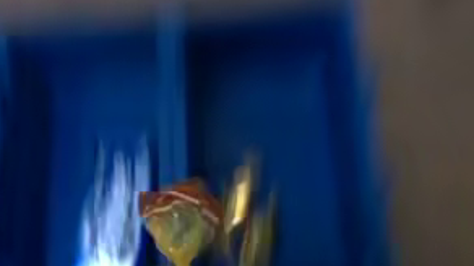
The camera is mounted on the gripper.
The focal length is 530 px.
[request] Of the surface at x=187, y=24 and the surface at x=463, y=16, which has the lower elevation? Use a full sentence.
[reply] Of the surface at x=187, y=24 and the surface at x=463, y=16, the surface at x=463, y=16 is lower.
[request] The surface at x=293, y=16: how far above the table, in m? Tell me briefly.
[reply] The surface at x=293, y=16 is 0.08 m above the table.
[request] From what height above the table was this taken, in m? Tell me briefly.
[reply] The lens's height over the table is 0.33 m.
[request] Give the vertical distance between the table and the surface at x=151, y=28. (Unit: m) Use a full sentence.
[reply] Measured up from the table, the surface at x=151, y=28 is at 0.08 m.
